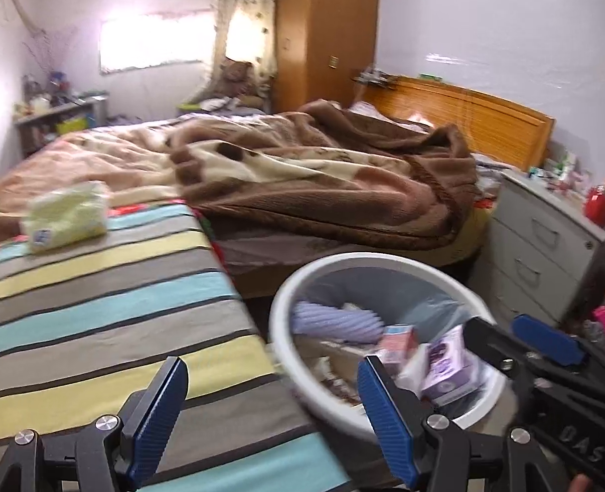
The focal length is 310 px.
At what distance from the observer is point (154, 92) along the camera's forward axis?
7.174 feet

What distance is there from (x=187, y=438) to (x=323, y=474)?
0.094 meters

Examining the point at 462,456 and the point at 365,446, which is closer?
the point at 462,456

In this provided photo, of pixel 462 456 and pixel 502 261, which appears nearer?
pixel 462 456

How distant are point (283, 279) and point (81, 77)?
2.639 meters

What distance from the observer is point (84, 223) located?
348mm

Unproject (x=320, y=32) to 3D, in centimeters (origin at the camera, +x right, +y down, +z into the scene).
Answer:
(15.7, -146.1, 171.9)

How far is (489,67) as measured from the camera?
114.0 centimetres

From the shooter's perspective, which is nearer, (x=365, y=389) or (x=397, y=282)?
(x=365, y=389)

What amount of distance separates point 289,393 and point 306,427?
3.1cm

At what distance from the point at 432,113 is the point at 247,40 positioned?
67.29 inches

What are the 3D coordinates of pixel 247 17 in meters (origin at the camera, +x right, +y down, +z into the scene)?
(-0.407, -1.983, 2.058)

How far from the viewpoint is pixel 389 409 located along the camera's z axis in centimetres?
8.1

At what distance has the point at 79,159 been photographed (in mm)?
887

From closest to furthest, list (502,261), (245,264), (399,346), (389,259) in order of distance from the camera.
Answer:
(399,346)
(389,259)
(245,264)
(502,261)

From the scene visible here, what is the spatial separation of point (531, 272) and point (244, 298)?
2.713 feet

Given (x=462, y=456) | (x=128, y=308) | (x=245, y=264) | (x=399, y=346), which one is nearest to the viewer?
(x=462, y=456)

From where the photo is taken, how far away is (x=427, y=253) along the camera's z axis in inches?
30.40

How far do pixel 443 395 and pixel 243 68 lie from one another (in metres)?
2.670

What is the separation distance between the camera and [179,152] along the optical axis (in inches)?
30.09

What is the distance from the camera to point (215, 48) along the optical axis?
208.6 cm

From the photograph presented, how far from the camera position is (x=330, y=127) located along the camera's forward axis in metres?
1.128

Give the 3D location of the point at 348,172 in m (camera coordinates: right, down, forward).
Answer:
(0.130, -0.210, 0.847)
